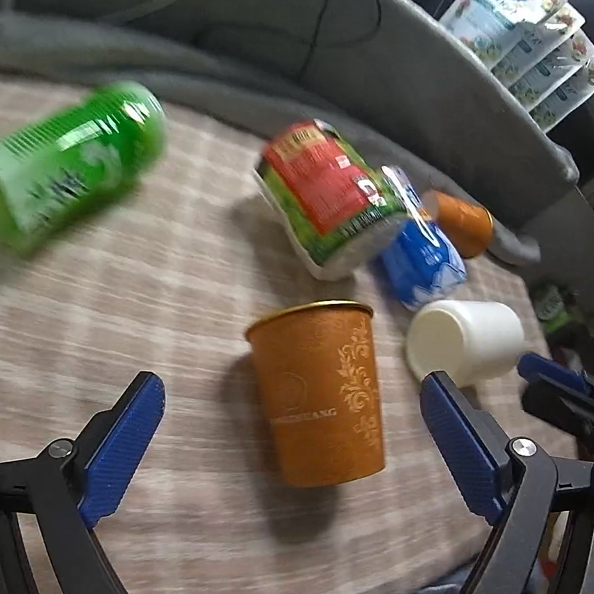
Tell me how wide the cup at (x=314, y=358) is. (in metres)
The real-world width of the cup at (x=314, y=358) is close to 0.057m.
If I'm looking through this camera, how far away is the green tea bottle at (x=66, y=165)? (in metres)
Along the camera's viewing axis, the green tea bottle at (x=66, y=165) is 0.145m out.
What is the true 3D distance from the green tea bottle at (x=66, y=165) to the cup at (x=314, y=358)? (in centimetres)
The 3D distance between the green tea bottle at (x=66, y=165) and the cup at (x=314, y=358) comes to 15.6cm.
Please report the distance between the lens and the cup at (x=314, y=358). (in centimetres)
Seen from the camera, the cup at (x=314, y=358) lies at a depth of 15.5cm.
